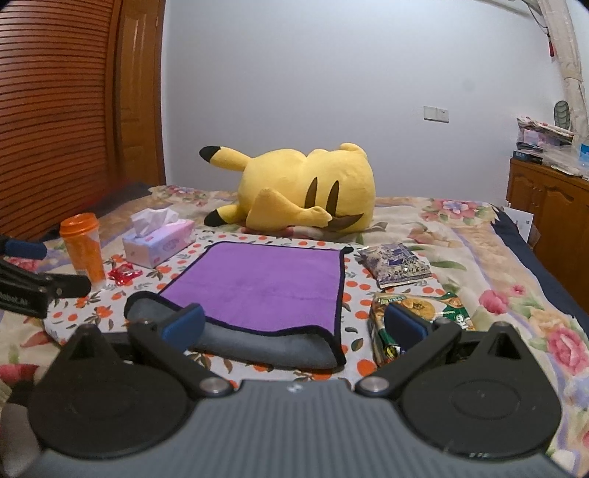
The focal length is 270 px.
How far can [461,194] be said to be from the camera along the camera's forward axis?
61.93 inches

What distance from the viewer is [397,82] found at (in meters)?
1.413

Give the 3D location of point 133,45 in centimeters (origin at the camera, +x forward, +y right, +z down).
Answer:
(129.8, -115.8, -139.9)

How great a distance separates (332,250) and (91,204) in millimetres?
849

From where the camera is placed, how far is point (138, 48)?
134.7 cm

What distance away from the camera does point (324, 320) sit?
0.370 m

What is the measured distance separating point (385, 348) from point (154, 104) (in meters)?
2.181

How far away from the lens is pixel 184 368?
0.201ft

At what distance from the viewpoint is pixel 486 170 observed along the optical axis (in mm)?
1460

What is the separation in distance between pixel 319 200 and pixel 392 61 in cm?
134.2

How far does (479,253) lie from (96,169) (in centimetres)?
132.3

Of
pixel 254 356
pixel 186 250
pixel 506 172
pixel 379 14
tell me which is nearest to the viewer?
pixel 254 356

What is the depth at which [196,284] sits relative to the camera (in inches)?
17.67

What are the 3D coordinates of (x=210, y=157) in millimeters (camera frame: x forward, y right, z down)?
(756, -255, -249)

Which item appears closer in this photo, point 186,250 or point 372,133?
point 186,250

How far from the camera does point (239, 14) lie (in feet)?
4.599

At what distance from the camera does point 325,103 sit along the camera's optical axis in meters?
1.569

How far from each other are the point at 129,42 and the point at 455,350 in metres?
2.228

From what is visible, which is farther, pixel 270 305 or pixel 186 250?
pixel 186 250

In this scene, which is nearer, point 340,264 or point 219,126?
point 340,264

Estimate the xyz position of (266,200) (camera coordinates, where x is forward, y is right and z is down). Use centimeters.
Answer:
(64.0, -7.0, -9.9)

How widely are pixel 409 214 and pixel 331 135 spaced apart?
3.222 feet

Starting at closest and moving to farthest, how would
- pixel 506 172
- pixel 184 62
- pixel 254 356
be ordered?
1. pixel 254 356
2. pixel 506 172
3. pixel 184 62
